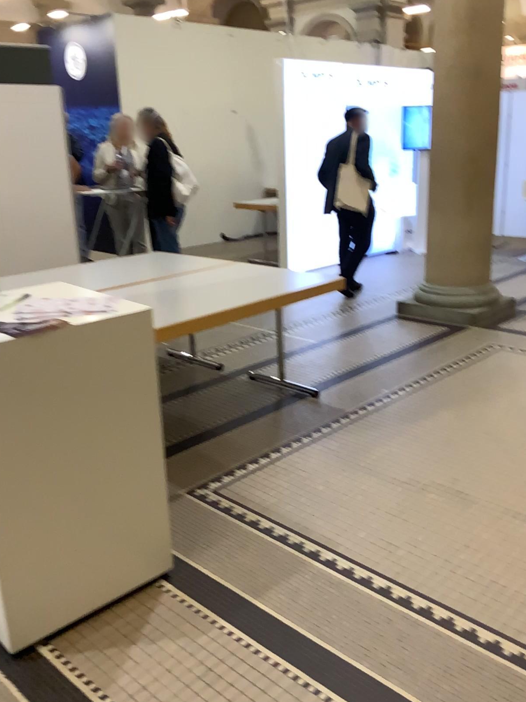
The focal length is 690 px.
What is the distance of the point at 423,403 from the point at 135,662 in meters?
2.36

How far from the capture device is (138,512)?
237cm

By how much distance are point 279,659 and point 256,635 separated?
13 cm

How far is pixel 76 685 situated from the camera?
2038 mm

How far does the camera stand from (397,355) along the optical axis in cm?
482

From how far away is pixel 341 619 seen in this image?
7.40 feet

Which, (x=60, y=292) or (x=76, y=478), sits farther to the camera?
(x=60, y=292)

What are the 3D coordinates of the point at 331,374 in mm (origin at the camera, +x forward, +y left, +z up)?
(4486, -446, -152)

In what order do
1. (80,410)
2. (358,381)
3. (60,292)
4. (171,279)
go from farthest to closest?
(358,381) → (171,279) → (60,292) → (80,410)

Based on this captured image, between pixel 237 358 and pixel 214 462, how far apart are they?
1.54 metres

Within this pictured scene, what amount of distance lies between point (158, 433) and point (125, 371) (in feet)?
0.91

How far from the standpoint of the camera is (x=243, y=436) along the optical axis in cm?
367

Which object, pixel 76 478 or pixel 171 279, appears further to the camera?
pixel 171 279

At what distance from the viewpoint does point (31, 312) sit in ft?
7.25

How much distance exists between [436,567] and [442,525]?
29cm

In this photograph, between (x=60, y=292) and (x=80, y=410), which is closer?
(x=80, y=410)

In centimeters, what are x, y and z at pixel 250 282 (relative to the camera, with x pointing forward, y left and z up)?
(369, 7, 36)

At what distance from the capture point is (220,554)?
2624mm

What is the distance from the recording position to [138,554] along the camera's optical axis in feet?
7.92

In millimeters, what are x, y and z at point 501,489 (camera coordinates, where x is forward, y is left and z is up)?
(3003, -1036, -598)

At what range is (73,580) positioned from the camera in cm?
225

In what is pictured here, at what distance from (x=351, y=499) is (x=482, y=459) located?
2.40 ft

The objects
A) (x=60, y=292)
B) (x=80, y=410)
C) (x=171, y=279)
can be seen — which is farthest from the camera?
(x=171, y=279)
